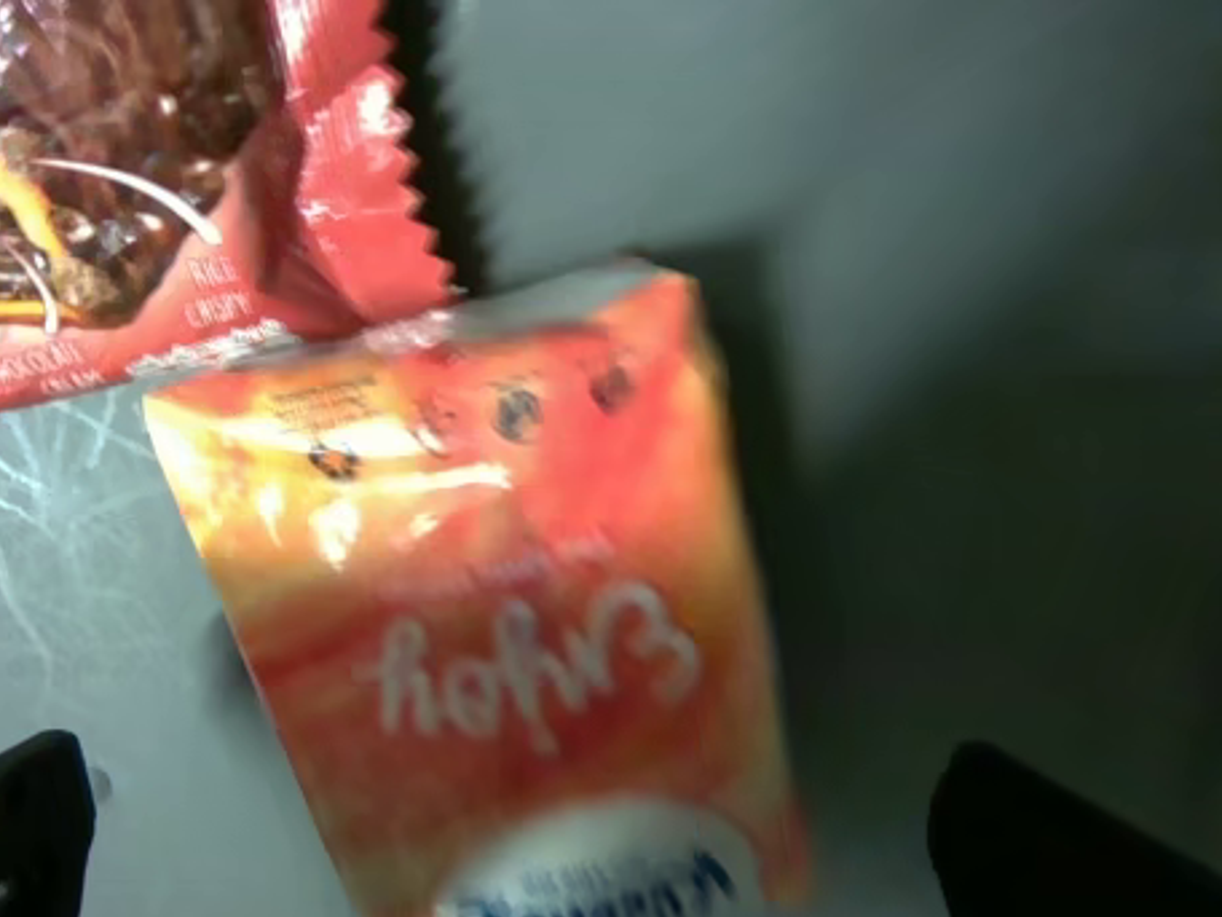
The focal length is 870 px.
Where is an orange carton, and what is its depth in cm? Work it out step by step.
Pixel: (454, 486)
Opposite edges: (266, 703), (753, 572)
Apparent span = sqrt((753 - 266)**2 + (703 - 572)**2) = 504 px
Real span ~ 5.0 cm
Depth = focal length * real span / apparent span = 870 * 5.0 / 504 = 8.6 cm
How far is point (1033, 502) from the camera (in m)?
0.11
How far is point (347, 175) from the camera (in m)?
0.09
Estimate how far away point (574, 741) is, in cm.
8.6
